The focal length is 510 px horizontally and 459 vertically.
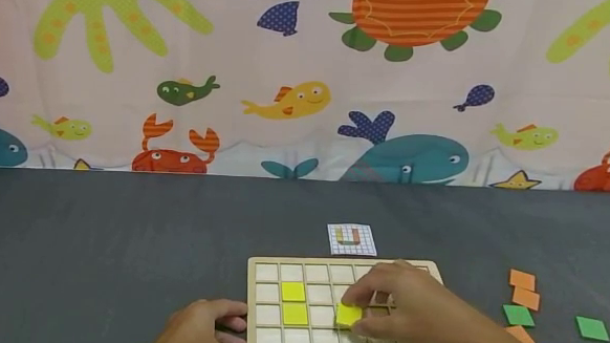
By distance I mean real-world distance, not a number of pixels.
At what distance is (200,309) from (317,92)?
33.1cm

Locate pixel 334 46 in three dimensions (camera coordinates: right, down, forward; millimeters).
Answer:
(36, -168, 613)

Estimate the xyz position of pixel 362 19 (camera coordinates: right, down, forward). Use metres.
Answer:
(0.066, -0.197, 0.591)

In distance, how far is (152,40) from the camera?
1.941 ft

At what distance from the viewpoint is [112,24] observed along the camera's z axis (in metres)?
0.58

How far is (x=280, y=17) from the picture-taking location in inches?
22.78

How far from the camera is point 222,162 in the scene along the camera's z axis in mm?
737

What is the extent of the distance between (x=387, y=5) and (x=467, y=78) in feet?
0.50

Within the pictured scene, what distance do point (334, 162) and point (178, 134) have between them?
228mm

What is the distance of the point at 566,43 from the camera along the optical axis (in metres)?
0.62

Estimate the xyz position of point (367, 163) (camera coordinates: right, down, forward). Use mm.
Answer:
(86, -15, 749)

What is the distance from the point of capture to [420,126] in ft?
2.32

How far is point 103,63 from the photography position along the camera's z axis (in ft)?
2.02

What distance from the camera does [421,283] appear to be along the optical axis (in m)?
0.50

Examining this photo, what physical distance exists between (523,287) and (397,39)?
34.7 cm

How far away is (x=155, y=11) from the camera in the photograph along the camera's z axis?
0.57 m
